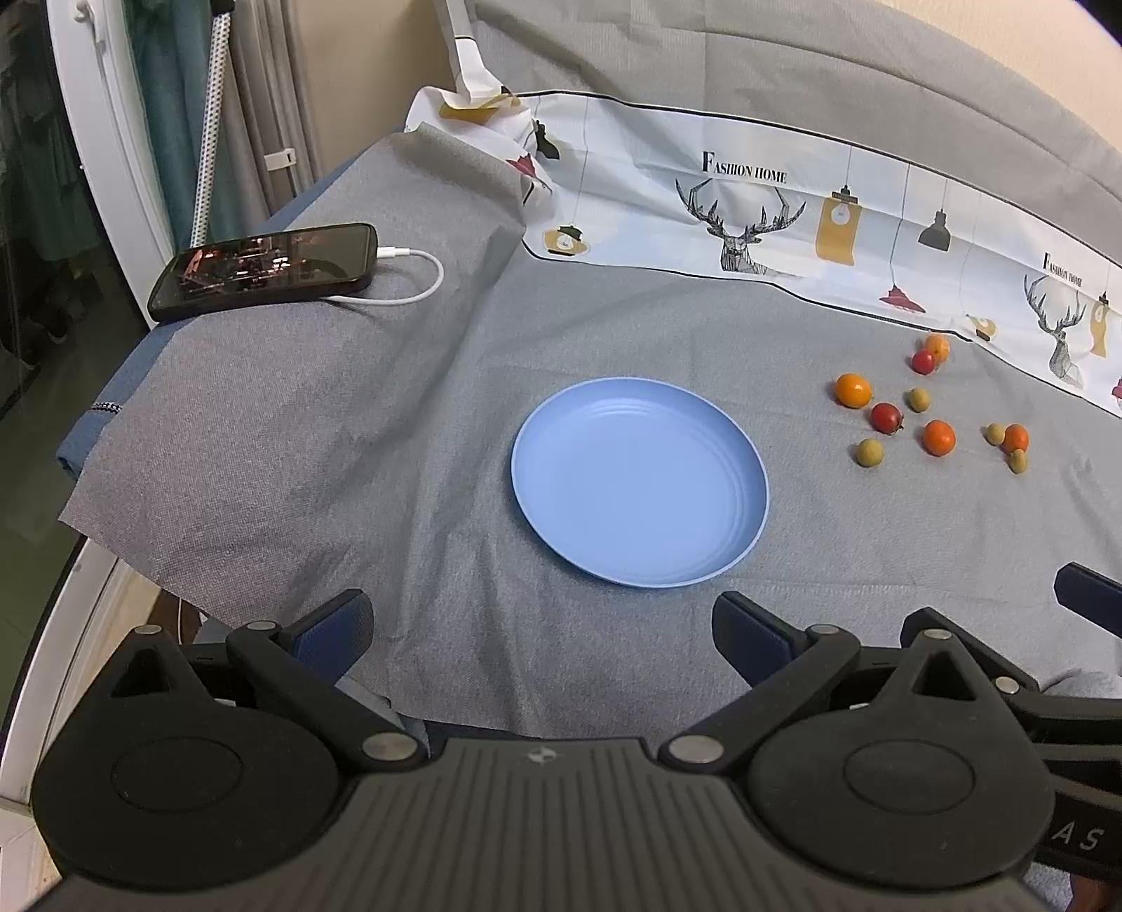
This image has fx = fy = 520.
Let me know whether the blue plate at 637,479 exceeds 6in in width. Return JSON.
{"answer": true}
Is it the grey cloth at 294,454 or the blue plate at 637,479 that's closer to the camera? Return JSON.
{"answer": "grey cloth"}
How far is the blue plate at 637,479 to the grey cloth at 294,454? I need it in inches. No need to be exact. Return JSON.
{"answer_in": 10}
